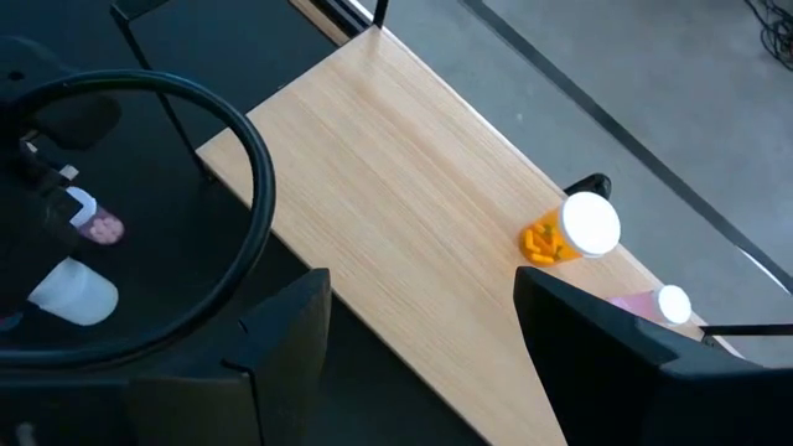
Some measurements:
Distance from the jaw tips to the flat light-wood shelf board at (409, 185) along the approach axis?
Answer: ~22.1 cm
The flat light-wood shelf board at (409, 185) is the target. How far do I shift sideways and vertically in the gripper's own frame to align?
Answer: 0.1 cm right, 3.1 cm down
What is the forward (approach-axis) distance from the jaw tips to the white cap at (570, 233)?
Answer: ~15.5 cm
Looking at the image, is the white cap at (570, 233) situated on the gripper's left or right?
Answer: Right
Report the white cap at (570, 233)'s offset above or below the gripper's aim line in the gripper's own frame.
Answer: 4.6 cm down
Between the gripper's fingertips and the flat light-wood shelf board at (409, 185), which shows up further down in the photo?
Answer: The gripper's fingertips
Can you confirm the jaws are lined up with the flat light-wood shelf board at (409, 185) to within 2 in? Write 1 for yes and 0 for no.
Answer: 1
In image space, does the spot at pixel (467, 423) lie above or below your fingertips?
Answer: Below
